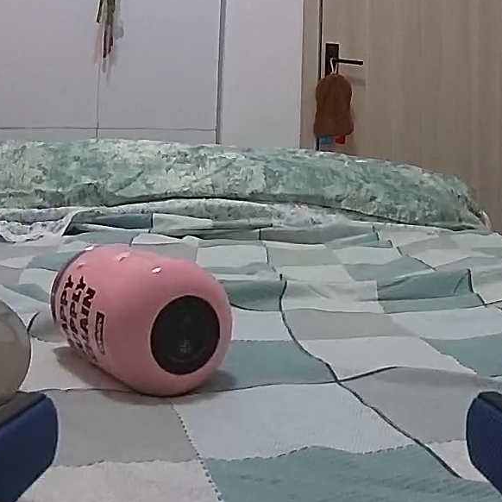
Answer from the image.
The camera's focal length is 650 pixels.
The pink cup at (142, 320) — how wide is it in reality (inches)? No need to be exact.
3 in
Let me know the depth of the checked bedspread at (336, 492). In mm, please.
232 mm
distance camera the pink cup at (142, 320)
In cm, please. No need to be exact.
34 cm
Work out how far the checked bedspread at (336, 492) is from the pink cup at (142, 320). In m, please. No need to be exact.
0.15 m
